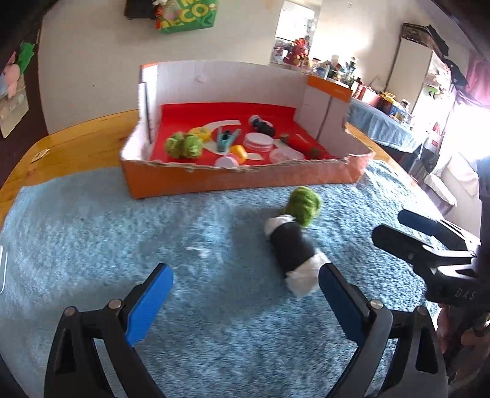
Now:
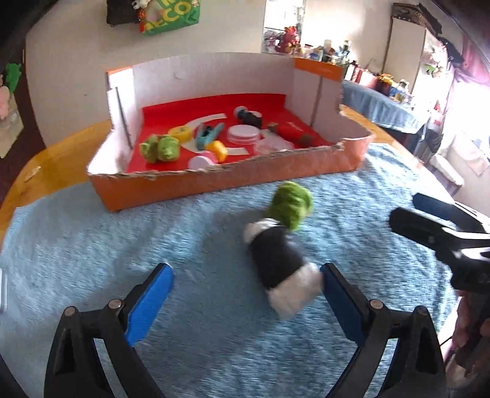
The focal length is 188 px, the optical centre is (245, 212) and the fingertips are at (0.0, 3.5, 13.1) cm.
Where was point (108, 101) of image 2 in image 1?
[138, 94]
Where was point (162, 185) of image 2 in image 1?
[191, 179]
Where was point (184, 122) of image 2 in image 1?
[202, 124]
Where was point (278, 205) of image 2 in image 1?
[293, 205]
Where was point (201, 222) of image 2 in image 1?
[227, 214]
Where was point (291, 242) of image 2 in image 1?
[305, 235]
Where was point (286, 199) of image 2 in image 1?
[302, 200]
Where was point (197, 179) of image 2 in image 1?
[221, 177]
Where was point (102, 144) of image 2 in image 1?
[132, 133]
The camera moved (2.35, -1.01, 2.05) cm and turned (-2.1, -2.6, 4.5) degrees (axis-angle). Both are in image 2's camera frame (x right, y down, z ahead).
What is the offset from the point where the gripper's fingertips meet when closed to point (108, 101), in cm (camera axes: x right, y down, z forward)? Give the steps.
Same point in image 1: (138, 94)
Lens distortion: too large to triangulate
Depth ≈ 13.0 cm
Right of the camera ≈ -14.3 cm
Down from the camera ≈ -11.5 cm
Offset = (right, down, depth) − fingertips = (-14.3, -11.5, 13.0) − (0.0, 3.5, 13.1) = (-14.3, -15.0, -0.1) cm
Between the fingers? no
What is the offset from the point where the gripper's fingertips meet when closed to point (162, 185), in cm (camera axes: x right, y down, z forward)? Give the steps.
Same point in image 1: (191, 179)
Lens distortion: too large to triangulate
Depth ≈ 12.7 cm
Right of the camera ≈ -6.1 cm
Down from the camera ≈ -2.0 cm
Offset = (right, down, depth) − fingertips = (-6.1, -2.0, 12.7) − (0.0, 3.5, 13.1) = (-6.1, -5.5, -0.4) cm
Between the fingers? no
